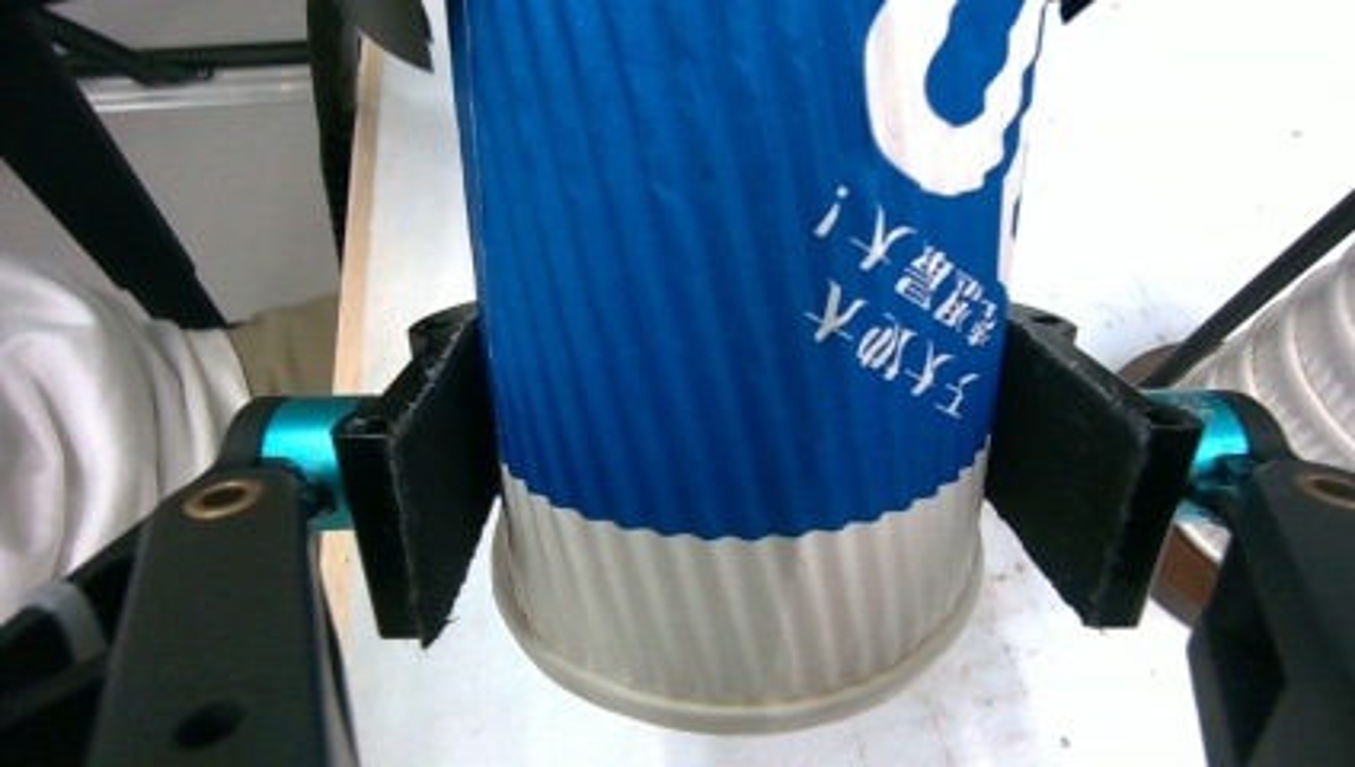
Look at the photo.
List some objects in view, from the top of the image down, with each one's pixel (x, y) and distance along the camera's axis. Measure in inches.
white ribbed cup: [1295, 359]; 6.6 in
white cloth: [107, 410]; 10.5 in

